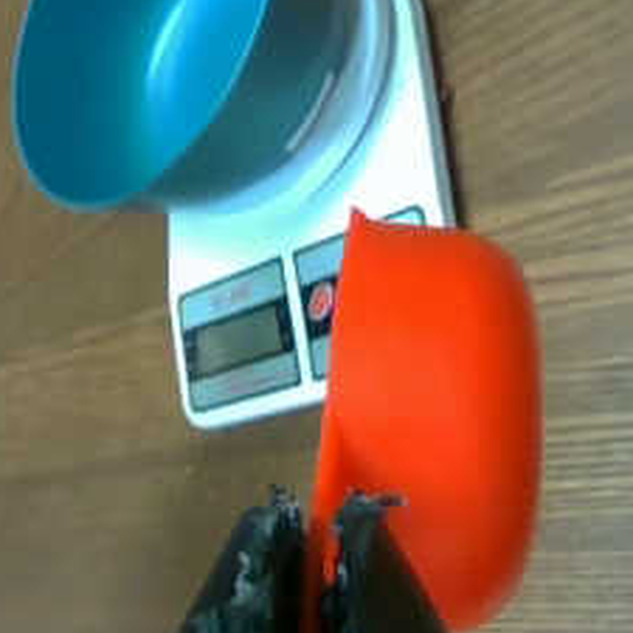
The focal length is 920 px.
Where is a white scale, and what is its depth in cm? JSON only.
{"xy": [260, 243], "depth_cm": 40.2}
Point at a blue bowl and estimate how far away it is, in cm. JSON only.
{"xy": [184, 40], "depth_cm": 44.2}
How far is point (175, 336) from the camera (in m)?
0.428
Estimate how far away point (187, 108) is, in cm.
43.6
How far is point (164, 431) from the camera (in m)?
0.448
